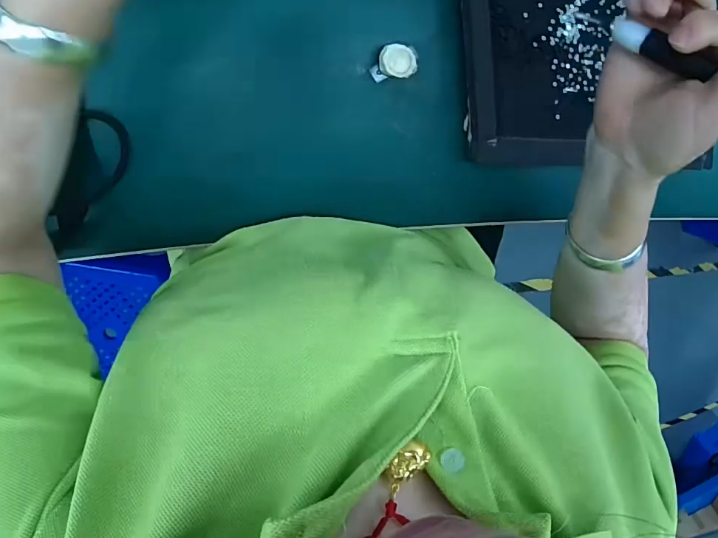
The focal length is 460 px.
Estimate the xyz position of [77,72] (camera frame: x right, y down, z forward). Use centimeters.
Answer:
(-11.6, -8.8, 15.5)

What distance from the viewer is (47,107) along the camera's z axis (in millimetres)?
150

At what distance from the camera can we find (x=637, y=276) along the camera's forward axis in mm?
285

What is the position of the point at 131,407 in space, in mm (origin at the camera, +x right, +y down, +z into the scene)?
(-94, 59, 167)

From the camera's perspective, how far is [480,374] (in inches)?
8.31

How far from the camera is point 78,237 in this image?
1.011ft

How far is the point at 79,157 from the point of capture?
294mm

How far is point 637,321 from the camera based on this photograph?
0.303 m

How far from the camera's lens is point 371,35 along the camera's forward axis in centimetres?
31.4

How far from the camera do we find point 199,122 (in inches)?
12.19

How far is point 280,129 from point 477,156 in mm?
153

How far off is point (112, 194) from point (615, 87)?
1.152 ft

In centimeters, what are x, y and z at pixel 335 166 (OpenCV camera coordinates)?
(-1.7, -7.8, 34.2)

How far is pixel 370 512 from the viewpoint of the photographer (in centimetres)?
16.9
